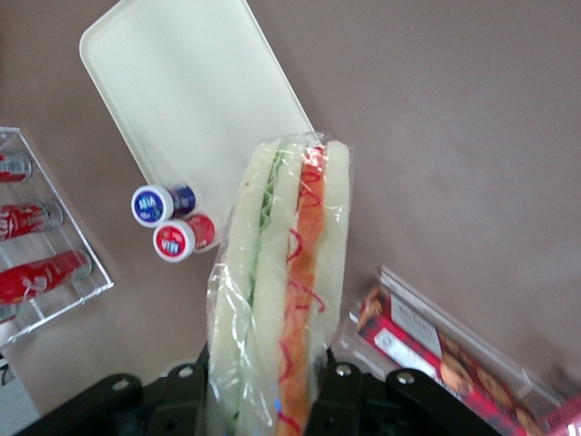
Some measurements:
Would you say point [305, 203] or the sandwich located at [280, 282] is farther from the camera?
Farther: point [305, 203]
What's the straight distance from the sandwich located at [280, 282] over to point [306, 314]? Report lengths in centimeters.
Approximately 1.5 centimeters.
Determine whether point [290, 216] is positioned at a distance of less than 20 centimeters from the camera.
yes
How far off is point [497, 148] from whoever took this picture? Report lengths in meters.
Approximately 0.436 meters.
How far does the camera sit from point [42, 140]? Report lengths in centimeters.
Looks like 59.0 centimeters.
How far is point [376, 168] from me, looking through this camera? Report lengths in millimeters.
Point [376, 168] sits about 473 millimeters away.
